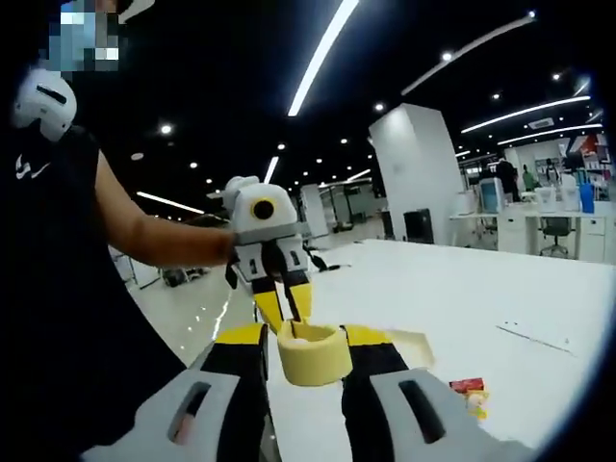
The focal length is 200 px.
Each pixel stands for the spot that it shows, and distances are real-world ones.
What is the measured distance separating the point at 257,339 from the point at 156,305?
493.4cm

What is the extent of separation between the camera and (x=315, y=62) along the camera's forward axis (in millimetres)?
1379

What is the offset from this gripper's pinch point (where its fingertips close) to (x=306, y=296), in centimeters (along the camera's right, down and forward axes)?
(-0.9, -0.2, 4.7)

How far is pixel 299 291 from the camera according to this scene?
17.9 centimetres

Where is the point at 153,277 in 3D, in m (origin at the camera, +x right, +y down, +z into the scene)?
(-4.422, 1.219, 4.712)

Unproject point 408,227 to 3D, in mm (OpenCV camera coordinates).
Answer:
(1525, -126, 2697)

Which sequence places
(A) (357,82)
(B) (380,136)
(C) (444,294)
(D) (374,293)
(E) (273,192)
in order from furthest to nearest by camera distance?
(B) (380,136) > (A) (357,82) > (D) (374,293) > (C) (444,294) > (E) (273,192)

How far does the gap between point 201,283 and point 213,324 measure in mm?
2820

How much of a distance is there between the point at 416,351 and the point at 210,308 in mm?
3498

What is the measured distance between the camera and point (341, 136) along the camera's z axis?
377.9 cm

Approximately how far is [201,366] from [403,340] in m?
0.522

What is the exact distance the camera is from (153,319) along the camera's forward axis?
2.770 m

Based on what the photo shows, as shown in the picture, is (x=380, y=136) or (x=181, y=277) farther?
(x=181, y=277)

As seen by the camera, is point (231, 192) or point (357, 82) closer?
point (231, 192)

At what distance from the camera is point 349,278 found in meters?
1.043

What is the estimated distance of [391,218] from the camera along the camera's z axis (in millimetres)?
3430

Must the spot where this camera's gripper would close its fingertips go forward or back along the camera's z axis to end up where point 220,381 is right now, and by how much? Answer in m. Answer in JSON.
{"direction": "back", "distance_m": 0.073}

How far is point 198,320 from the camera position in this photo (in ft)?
8.764

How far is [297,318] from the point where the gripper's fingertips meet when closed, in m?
0.038

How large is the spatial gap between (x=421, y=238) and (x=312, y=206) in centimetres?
395.2

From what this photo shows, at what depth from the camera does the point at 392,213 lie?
3366 millimetres

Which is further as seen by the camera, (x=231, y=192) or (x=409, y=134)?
(x=409, y=134)

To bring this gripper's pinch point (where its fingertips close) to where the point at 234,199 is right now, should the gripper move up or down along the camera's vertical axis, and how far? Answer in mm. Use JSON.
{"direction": "up", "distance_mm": 99}

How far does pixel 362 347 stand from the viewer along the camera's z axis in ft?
0.244

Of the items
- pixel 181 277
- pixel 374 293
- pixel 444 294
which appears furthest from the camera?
pixel 181 277

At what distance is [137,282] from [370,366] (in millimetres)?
6044

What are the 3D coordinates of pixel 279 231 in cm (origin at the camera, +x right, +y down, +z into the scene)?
(-2.9, -0.6, 23.9)
